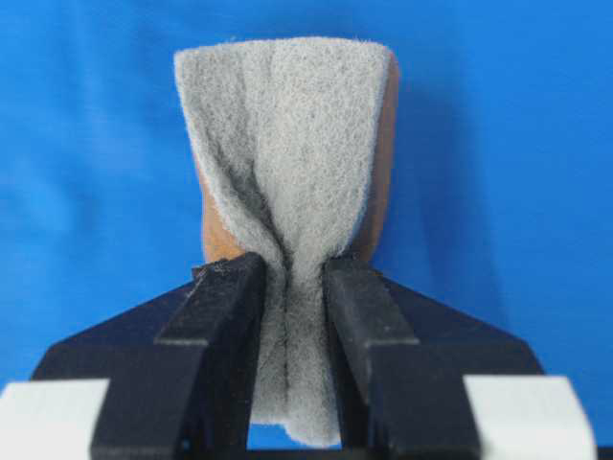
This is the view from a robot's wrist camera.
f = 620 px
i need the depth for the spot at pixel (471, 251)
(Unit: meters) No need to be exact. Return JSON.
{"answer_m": 0.17}
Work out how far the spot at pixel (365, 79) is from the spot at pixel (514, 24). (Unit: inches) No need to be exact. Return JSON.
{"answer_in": 2}
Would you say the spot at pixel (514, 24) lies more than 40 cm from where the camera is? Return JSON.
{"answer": false}
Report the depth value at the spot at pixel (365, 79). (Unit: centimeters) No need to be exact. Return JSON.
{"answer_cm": 15}
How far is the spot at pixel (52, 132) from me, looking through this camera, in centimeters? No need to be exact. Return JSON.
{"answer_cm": 18}
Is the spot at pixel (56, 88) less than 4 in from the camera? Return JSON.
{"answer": false}
